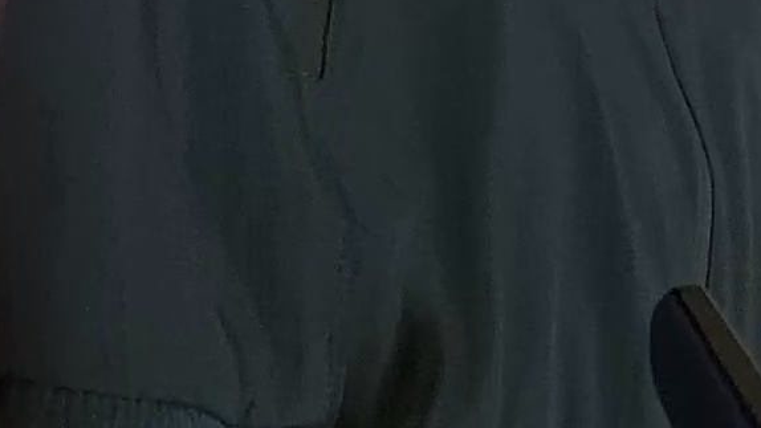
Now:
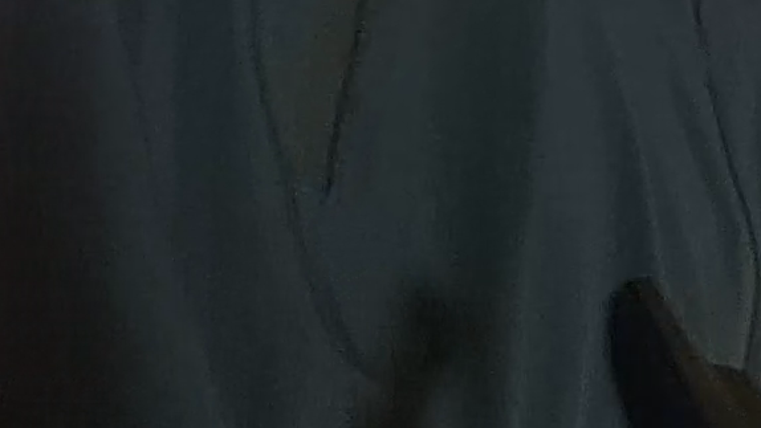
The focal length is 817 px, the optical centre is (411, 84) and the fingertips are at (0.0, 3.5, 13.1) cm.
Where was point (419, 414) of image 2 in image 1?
[411, 281]
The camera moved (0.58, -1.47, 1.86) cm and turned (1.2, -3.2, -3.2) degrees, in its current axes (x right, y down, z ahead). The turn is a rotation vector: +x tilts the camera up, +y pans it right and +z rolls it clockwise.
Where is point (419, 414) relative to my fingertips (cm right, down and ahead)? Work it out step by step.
In image 1: (411, 281)
Lens distortion: too large to triangulate
Depth ≈ 13.4 cm
Right of the camera ≈ 0.1 cm
Down from the camera ≈ 5.7 cm
Offset = (right, down, depth) - fingertips = (0.1, 5.7, 13.4) - (0.0, 3.5, 13.1) = (0.1, 2.2, 0.3) cm
If I closed now, would that point be between the fingertips? no
